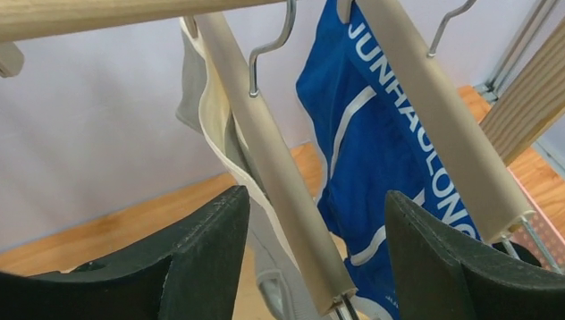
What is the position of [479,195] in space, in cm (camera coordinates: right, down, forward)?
(8.7, 1.6, 16.4)

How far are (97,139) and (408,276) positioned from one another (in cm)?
52.6

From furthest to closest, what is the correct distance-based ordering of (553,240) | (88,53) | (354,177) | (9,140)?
(553,240), (9,140), (88,53), (354,177)

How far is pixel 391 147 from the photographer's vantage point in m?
0.283

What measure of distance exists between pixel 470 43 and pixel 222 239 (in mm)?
806

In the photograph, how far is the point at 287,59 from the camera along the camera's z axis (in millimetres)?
577

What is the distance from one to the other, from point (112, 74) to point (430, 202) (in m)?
0.398

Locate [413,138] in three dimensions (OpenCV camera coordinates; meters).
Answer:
(0.093, -0.016, 0.267)

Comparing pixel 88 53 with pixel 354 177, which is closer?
pixel 354 177

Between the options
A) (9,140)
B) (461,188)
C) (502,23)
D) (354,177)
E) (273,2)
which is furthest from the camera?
(502,23)

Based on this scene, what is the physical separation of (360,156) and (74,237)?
21.62 inches

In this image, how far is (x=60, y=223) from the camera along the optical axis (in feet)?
2.124

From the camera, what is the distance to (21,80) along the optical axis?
0.433 m

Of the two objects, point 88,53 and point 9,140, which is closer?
point 88,53

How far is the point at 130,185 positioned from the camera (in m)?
0.648

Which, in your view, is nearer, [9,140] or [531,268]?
[531,268]

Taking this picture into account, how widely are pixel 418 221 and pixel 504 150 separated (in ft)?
0.981

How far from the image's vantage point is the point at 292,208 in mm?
170

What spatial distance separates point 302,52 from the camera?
22.79 inches

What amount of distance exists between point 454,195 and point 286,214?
0.116m

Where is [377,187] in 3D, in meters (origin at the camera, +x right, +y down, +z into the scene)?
(0.076, 0.021, 0.301)

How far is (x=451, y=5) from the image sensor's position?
64.0cm

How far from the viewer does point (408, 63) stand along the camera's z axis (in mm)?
204
